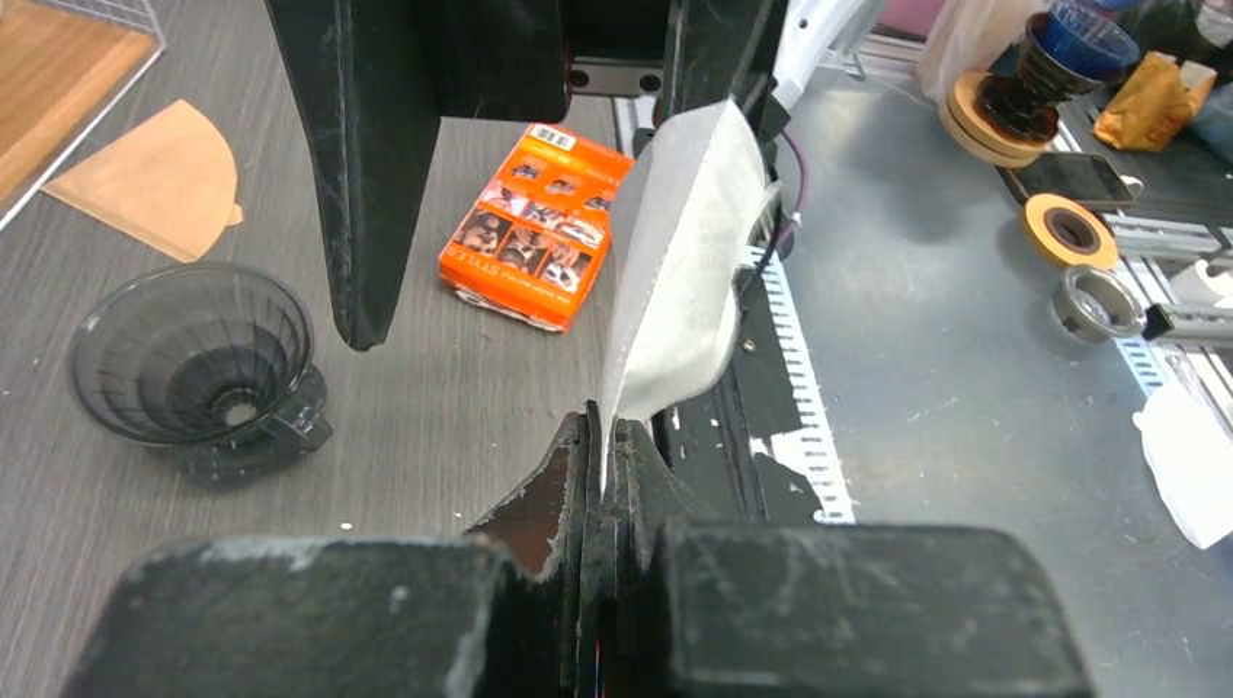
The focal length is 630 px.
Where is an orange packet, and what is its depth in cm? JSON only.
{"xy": [524, 253], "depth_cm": 45.5}
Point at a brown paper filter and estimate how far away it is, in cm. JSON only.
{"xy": [151, 185], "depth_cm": 43.7}
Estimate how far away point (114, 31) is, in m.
0.487
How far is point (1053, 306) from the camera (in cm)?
59.7
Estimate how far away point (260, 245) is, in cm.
43.7
